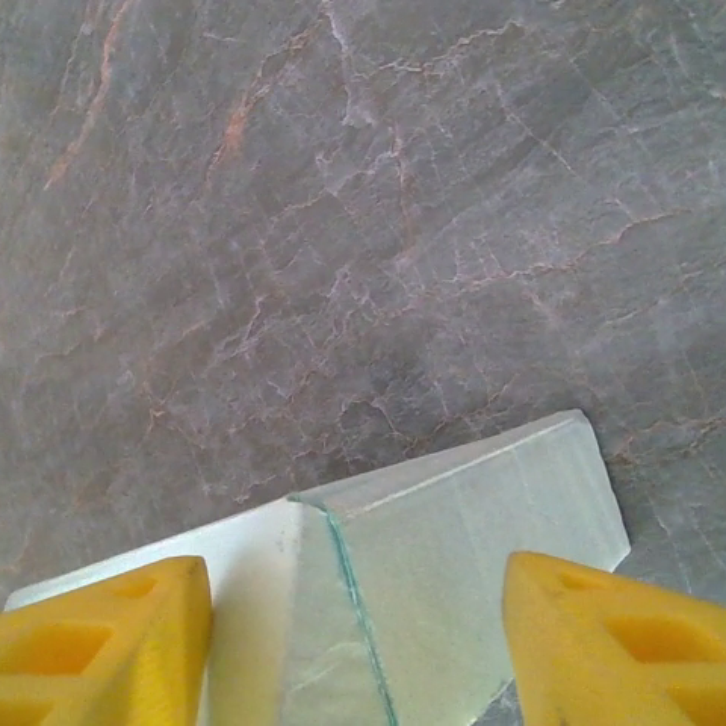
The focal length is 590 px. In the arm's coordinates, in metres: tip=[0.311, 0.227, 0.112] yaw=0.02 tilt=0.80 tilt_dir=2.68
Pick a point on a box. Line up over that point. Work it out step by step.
Box: at (452, 546)
Going straight down, the gripper lands at: (354, 580)
Gap right in the picture ≈ 0.007 m
Gap up in the picture ≈ 0.003 m
Picture right, in the arm's axes = (cos(yaw), sin(yaw)) = (cos(0.02), sin(0.02)) = (1.000, 0.020)
Picture up, in the arm's axes = (-sin(yaw), cos(yaw)) = (-0.020, 1.000)
Move = gap right × picture right + gap up × picture up = 0.007 × (1.000, 0.020) + 0.003 × (-0.020, 1.000) = (0.007, 0.003) m
Target = tip + move = (0.311, 0.227) + (0.007, 0.003) = (0.318, 0.230) m
Length of the move = √(0.007² + 0.003²) = 0.008 m
Lined up to begin with (within 0.02 m)? 0.008 < 0.02, so yes
